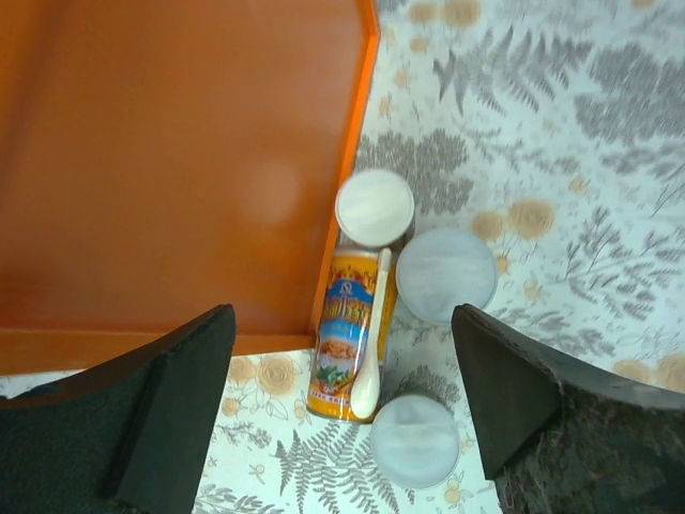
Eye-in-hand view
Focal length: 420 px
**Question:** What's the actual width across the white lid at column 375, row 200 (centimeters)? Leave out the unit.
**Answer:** 6.5

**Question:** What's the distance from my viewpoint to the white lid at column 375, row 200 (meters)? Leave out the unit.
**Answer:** 0.348

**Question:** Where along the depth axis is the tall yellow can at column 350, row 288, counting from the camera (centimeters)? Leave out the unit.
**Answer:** 34.7

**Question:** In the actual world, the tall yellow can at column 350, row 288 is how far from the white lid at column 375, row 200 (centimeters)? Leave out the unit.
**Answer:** 7.6

